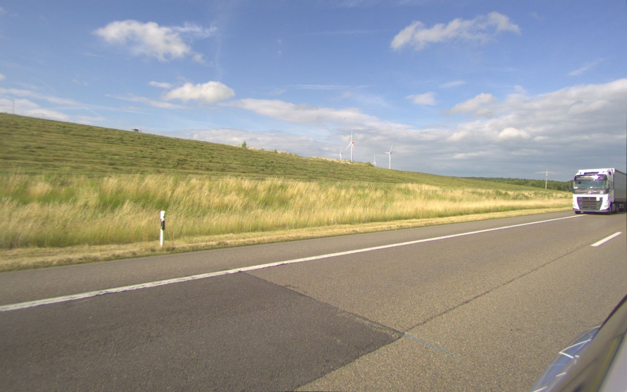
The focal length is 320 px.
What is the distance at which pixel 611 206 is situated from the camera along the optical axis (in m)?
26.9

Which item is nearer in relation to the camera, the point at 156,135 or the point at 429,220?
the point at 429,220

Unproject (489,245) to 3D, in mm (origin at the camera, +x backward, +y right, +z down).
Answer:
(-9538, 5298, 1504)

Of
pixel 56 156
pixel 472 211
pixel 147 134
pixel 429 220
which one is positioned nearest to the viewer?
pixel 429 220

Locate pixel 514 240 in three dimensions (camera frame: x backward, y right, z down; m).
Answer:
(-10.75, 6.81, 1.53)

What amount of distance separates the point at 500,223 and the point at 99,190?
22984mm

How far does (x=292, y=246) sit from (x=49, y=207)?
12.3 meters

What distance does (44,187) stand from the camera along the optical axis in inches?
620

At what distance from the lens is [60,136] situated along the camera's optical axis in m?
42.6

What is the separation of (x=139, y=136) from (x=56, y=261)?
62485mm

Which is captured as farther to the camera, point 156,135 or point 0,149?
point 156,135

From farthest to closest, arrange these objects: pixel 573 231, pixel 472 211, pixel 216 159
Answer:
pixel 216 159 > pixel 472 211 > pixel 573 231

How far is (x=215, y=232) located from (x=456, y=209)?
20.0 meters

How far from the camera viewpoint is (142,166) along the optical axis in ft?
106

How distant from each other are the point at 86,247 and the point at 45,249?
0.90 meters

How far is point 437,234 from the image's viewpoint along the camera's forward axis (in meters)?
12.6

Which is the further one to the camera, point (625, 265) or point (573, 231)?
point (573, 231)

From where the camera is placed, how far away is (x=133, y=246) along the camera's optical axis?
9.80 m

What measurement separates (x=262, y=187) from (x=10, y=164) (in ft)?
60.3

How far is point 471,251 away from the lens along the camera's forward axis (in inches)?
334

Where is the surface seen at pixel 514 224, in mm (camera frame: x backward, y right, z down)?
(-16557, 10463, 1587)

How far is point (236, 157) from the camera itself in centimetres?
5311

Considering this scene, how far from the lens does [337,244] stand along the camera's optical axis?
970 cm
